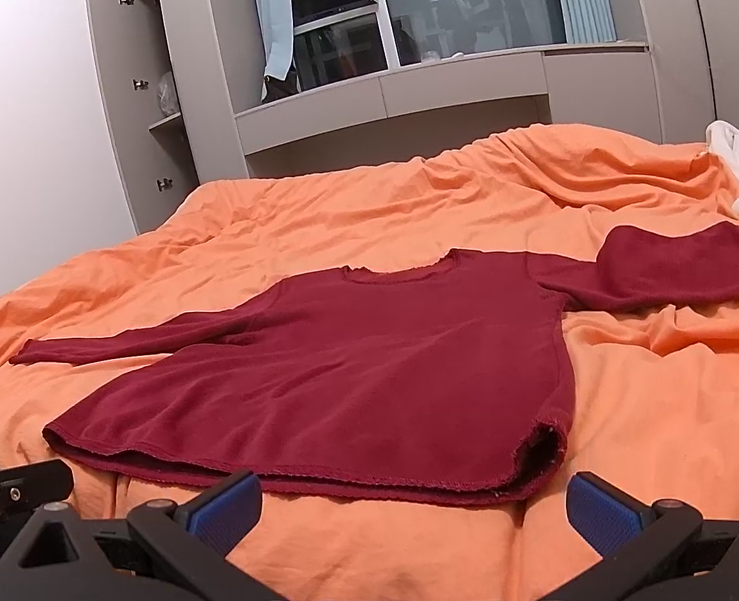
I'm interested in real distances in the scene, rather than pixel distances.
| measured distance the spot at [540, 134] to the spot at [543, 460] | 969 mm |
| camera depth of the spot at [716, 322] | 329 mm |
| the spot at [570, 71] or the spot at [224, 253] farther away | The spot at [570, 71] |
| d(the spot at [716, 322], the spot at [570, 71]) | 1724 mm |
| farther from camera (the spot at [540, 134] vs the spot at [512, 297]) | The spot at [540, 134] |
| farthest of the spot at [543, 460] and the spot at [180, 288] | The spot at [180, 288] |
